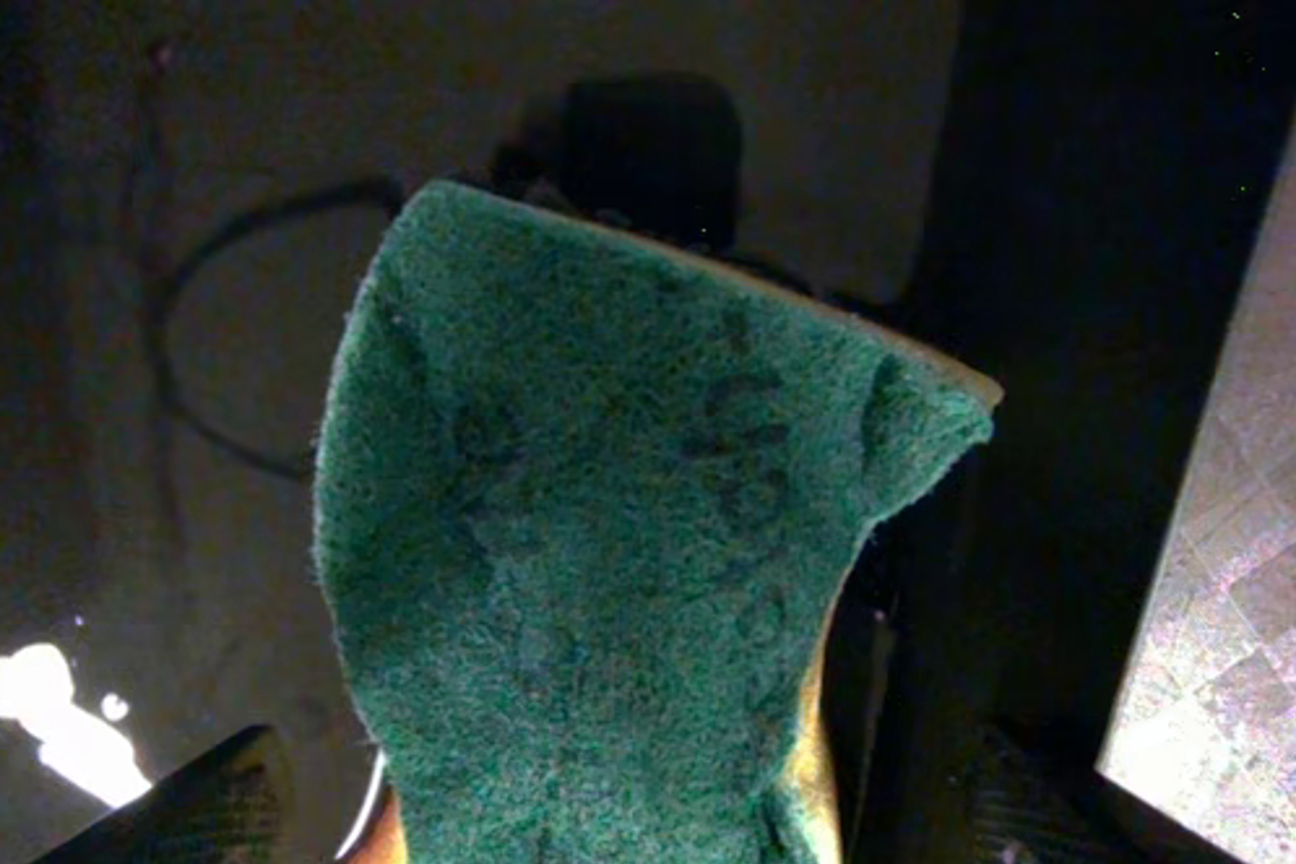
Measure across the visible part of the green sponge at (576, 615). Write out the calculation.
True size ≈ 5.9 cm
Edge pixels: (316, 538), (817, 688)
Apparent size = √((817 − 316)² + (688 − 538)²) = 523 px
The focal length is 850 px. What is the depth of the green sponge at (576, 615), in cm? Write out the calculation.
Depth = focal length × true size ÷ apparent size = 850 × 5.9 ÷ 523 = 9.6 cm
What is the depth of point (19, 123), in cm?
10.4
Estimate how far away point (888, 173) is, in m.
0.105
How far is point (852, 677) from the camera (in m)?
0.117
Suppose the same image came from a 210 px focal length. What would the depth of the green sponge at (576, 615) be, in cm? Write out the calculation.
Depth = focal length × true size ÷ apparent size = 210 × 5.9 ÷ 523 = 2.4 cm
